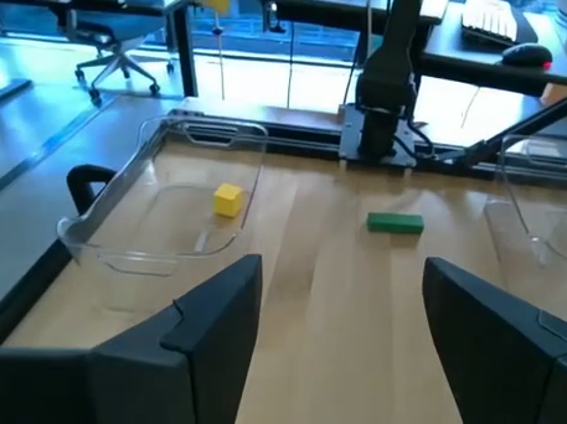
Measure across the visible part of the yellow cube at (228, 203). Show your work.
Physical span ≈ 4.8 cm
Endpoints: (228, 184), (228, 218)
Span in the image = 218 - 184 = 34 px
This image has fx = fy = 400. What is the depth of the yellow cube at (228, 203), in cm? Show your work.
Distance = focal length * physical span / span in the image = 400 * 4.8 / 34 = 56.5 cm
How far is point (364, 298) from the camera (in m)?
0.47
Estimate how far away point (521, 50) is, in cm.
94.2
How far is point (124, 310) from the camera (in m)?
0.44
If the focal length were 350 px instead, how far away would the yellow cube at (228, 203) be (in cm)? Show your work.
Distance = focal length * physical span / span in the image = 350 * 4.8 / 34 = 49.4 cm
